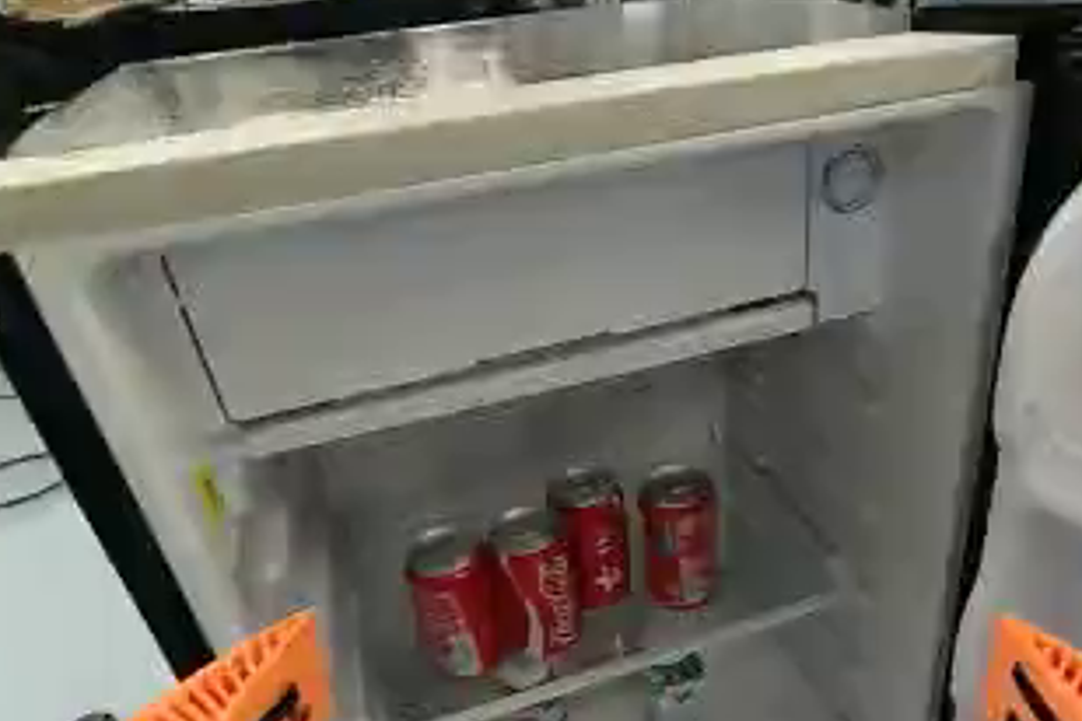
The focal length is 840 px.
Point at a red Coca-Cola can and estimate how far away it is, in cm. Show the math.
Pixel: (590, 495)
Edge pixels: (575, 467), (618, 600)
Size in the image = sqrt((618 - 575)**2 + (600 - 467)**2) = 140 px
Real size ~ 11.0 cm
Depth = focal length * real size / size in the image = 840 * 11.0 / 140 = 66.0 cm
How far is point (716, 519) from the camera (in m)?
0.627
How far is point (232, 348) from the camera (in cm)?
40.2
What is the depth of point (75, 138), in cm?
34.1
